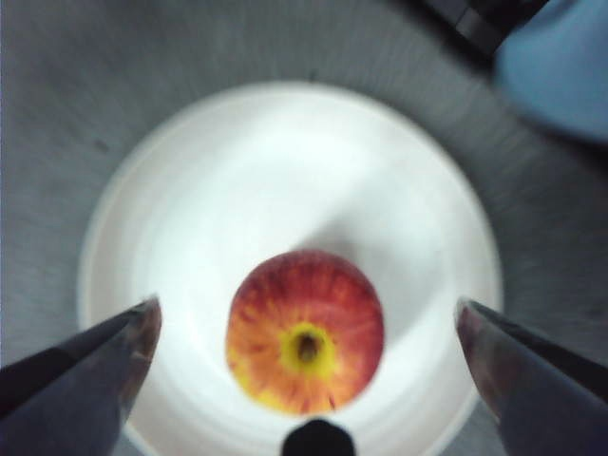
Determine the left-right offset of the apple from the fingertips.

It's 0.2 centimeters to the left.

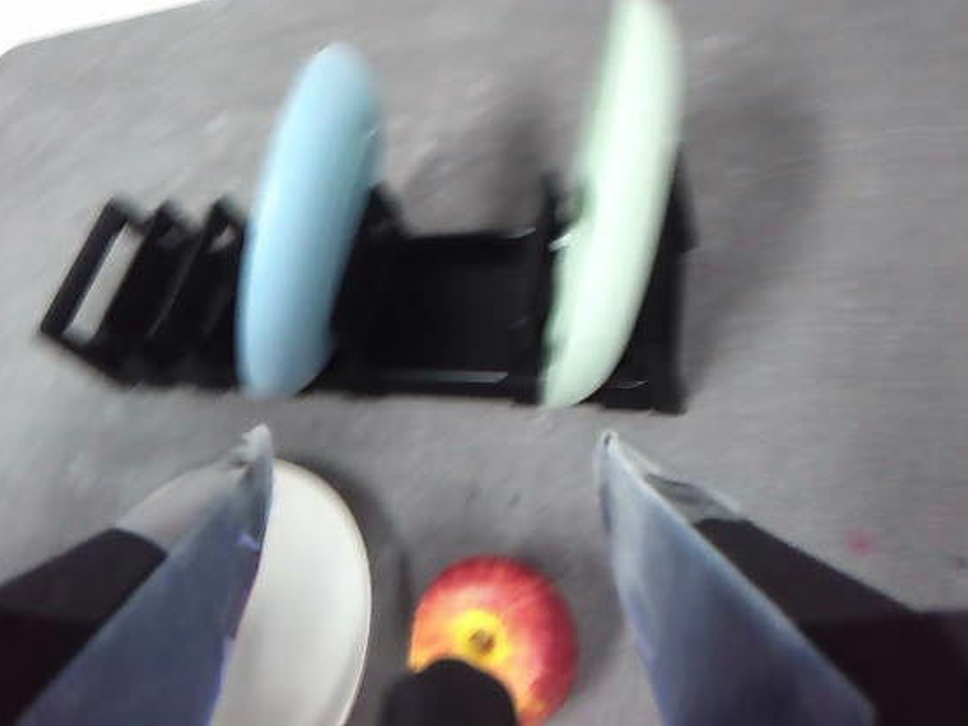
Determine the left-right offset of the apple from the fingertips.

It's 2.3 centimeters to the right.

